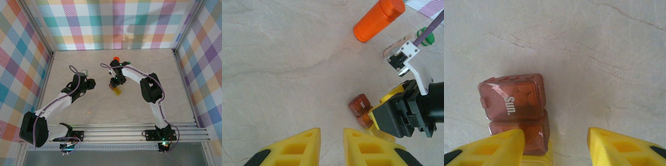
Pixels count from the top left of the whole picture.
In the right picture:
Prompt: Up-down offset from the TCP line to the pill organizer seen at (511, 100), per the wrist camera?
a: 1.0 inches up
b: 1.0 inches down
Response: a: 1.0 inches up

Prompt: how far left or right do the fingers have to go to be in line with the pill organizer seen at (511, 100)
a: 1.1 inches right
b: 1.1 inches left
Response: b: 1.1 inches left

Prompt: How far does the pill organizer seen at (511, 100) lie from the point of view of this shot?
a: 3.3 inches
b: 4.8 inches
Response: a: 3.3 inches

